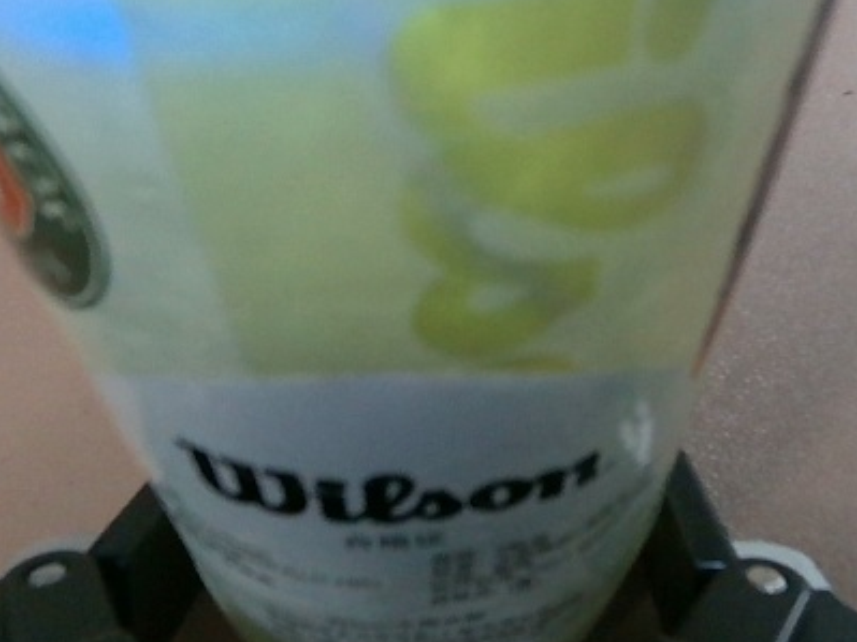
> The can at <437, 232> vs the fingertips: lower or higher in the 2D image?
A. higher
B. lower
A. higher
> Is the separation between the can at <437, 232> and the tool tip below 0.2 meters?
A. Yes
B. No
A. Yes
